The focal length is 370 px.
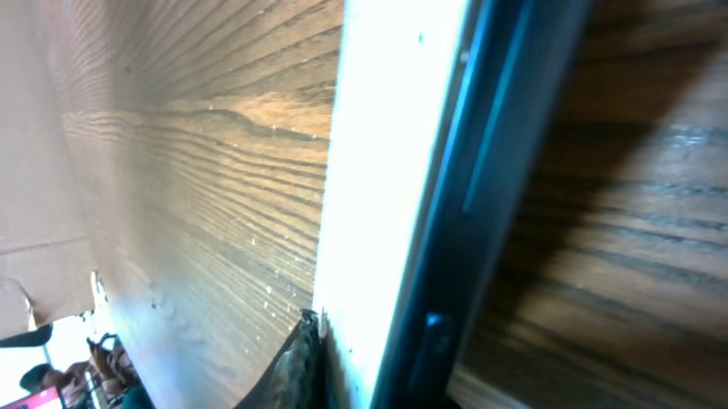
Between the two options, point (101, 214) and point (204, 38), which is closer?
point (204, 38)

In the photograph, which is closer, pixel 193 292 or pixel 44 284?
pixel 193 292

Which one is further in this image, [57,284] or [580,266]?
[57,284]

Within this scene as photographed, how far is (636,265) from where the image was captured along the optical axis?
0.209 feet

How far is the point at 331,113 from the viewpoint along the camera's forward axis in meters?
0.113

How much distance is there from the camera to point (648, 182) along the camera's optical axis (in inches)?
2.36

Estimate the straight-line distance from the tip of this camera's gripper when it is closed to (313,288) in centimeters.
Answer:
4.8

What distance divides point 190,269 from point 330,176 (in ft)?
0.579

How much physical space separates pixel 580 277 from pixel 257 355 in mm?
169

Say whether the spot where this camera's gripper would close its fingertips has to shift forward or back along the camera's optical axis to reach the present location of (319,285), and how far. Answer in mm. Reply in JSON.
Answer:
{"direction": "forward", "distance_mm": 25}

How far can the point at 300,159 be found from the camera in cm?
12.9

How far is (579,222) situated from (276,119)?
103 mm

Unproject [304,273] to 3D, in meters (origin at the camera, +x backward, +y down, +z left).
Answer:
(-0.142, 0.027, 0.022)

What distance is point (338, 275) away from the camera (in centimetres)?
9.9

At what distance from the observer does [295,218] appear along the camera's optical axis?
0.139 metres

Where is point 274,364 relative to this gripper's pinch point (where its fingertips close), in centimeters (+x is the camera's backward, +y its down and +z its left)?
(2.7, -0.5, 1.6)

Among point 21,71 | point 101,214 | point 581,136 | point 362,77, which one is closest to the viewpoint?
point 581,136

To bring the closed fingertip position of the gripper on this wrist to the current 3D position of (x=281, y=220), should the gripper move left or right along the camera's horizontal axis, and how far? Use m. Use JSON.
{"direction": "left", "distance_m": 0.031}

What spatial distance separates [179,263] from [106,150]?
0.190 m

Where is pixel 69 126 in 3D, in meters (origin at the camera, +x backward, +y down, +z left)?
(-0.523, -0.110, 0.417)

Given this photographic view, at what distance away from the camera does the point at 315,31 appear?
110 millimetres

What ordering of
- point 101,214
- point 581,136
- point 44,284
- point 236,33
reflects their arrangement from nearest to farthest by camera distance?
1. point 581,136
2. point 236,33
3. point 101,214
4. point 44,284

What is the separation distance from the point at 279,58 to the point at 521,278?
0.335 ft

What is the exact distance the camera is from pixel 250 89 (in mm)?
143

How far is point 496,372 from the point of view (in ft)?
0.289

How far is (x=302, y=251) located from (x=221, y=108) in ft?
0.253

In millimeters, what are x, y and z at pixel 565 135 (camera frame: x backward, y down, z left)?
(-67, -12, -37)
